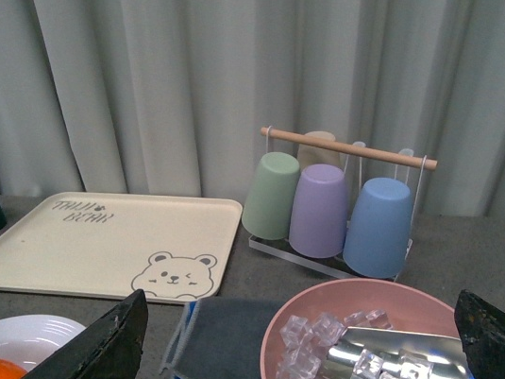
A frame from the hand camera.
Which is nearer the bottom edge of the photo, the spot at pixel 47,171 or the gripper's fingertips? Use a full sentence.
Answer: The gripper's fingertips are nearer the bottom of the photo than the spot at pixel 47,171.
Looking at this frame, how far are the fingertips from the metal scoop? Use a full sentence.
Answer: The distance from the fingertips to the metal scoop is 0.269 meters.
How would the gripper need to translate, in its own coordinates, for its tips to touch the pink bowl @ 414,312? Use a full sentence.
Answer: Your fingertips get to the pink bowl if you move the hand 0.145 meters to the right, 0.205 meters down and 0.203 meters forward.
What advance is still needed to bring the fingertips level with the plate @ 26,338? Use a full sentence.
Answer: Along the tool axis, the plate @ 26,338 sits beyond the tool tip by 0.217 meters.
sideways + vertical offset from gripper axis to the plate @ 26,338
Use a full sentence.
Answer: The gripper should go 0.274 meters to the left and 0.261 meters down.
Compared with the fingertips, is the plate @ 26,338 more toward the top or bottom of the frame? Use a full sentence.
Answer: The plate @ 26,338 is closer to the bottom edge than the fingertips.
